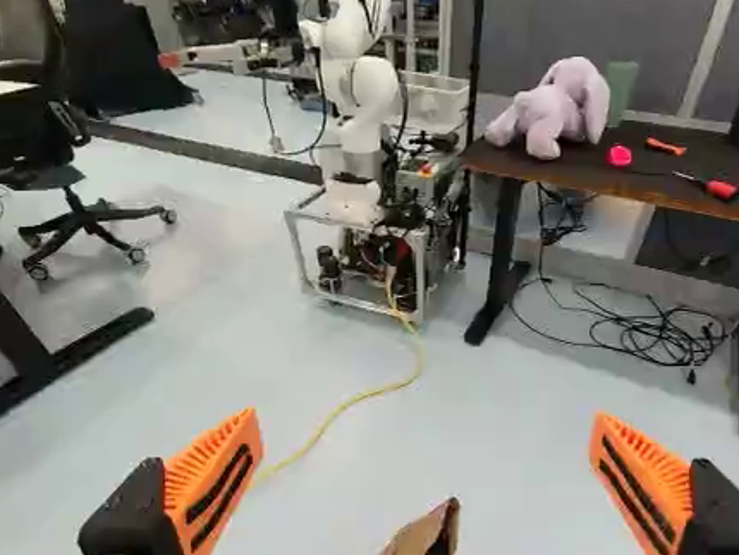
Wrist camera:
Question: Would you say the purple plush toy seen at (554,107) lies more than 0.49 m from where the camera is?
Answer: Yes

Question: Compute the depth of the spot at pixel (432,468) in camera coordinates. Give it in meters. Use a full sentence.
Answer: Along the camera's viewing axis, the spot at pixel (432,468) is 1.03 m out.

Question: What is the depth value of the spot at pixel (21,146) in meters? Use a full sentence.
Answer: The spot at pixel (21,146) sits 1.45 m from the camera.

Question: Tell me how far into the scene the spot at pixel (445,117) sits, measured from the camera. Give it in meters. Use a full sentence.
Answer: In this image, the depth of the spot at pixel (445,117) is roughly 1.42 m.

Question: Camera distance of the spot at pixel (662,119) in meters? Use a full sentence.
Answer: The spot at pixel (662,119) lies at roughly 1.28 m from the camera.

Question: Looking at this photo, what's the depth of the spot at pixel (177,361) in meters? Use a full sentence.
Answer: The z-distance from the camera to the spot at pixel (177,361) is 1.49 m.

